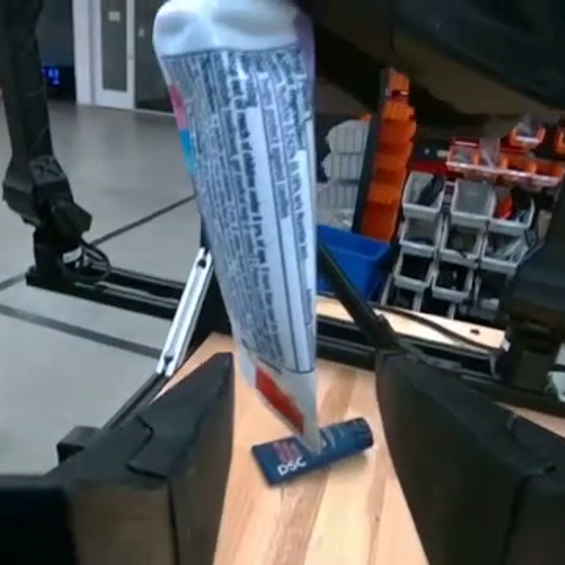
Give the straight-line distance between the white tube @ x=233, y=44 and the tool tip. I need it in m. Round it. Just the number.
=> 0.07
